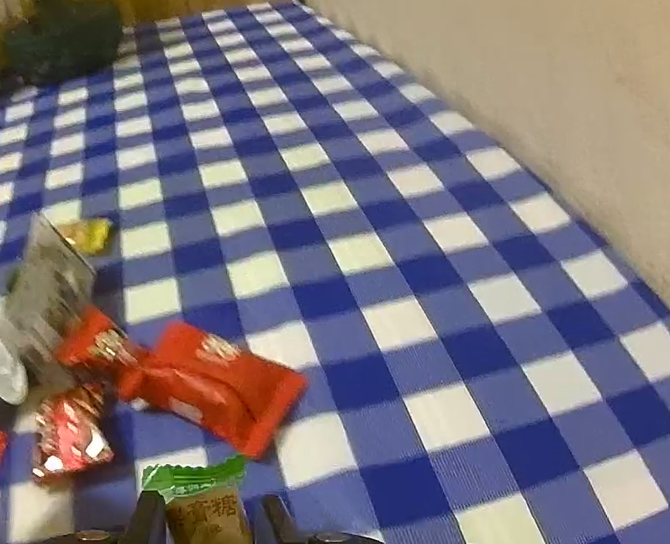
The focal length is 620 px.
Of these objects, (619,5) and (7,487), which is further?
(619,5)

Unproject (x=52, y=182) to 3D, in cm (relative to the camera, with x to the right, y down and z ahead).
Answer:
(-19.9, -6.9, 41.8)

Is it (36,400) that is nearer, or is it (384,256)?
(36,400)

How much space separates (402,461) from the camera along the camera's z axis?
0.749ft

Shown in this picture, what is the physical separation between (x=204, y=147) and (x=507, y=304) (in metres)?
0.24

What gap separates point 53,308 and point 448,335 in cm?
17.5

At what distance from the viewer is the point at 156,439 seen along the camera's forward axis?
240 millimetres

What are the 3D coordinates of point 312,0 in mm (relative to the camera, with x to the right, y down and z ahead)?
(-15, -329, 714)

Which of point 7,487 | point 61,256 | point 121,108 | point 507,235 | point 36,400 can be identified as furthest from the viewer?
point 121,108

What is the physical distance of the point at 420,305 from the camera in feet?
0.97

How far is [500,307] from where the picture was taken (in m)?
0.29

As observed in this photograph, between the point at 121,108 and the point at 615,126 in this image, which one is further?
the point at 121,108

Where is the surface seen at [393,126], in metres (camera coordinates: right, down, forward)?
(0.044, -0.103, 0.439)

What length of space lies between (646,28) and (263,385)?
242 mm

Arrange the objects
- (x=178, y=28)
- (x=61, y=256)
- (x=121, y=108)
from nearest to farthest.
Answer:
1. (x=61, y=256)
2. (x=121, y=108)
3. (x=178, y=28)

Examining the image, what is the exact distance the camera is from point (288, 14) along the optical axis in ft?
2.22

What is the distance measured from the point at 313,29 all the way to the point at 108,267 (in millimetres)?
402

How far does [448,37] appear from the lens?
44.7 centimetres

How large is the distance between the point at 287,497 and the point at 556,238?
0.674 ft

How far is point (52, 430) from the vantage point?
0.741 ft

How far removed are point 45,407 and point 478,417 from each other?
0.18 m

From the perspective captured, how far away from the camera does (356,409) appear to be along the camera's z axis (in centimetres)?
24.9

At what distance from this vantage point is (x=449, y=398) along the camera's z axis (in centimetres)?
25.1
